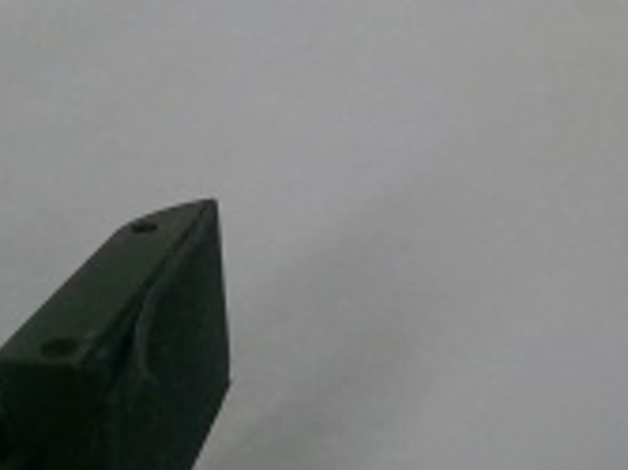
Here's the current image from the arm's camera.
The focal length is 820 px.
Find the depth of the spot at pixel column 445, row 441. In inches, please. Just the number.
6.2
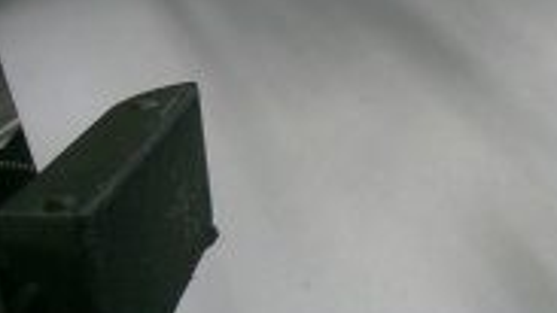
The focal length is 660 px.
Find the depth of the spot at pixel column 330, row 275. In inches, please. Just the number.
6.9
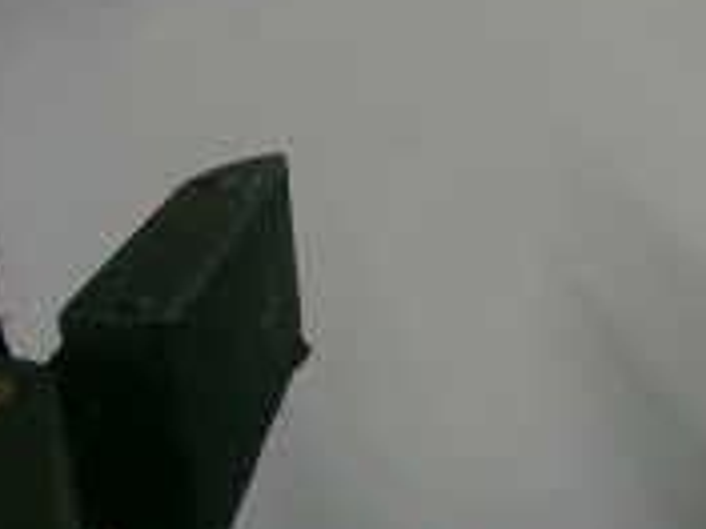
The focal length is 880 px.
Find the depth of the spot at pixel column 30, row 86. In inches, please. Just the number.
10.4
